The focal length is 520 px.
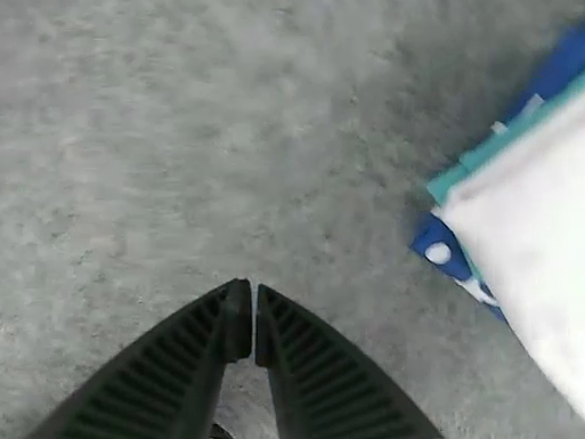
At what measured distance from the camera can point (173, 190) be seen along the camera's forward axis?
0.802 ft

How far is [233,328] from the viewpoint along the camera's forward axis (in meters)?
0.119

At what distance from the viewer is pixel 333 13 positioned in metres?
0.233

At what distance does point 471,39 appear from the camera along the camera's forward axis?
0.241 m

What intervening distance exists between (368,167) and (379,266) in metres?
0.050

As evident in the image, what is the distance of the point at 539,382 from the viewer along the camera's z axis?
11.23 inches

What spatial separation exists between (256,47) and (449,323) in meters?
0.168

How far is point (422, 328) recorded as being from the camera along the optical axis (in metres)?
0.271

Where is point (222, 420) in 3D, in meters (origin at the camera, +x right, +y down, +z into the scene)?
(-0.036, 0.104, 0.271)

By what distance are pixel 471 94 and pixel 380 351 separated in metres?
0.136

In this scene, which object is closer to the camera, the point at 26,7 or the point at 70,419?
the point at 70,419

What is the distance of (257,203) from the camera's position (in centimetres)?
24.9

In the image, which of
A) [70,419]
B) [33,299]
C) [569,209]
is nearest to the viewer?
[70,419]

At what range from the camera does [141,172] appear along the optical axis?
24.1 cm

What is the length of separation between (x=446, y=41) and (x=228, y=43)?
100 mm

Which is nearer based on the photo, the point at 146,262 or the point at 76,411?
the point at 76,411

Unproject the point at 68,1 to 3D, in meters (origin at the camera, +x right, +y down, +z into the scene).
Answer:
(-0.098, -0.096, 0.223)

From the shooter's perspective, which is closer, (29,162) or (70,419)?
(70,419)

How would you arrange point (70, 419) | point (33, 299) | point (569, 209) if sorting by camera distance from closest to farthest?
1. point (70, 419)
2. point (569, 209)
3. point (33, 299)

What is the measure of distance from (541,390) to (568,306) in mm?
94

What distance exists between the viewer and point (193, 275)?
10.00 inches

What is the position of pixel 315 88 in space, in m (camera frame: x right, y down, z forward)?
(0.011, -0.061, 0.240)

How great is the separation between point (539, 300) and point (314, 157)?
0.113 m
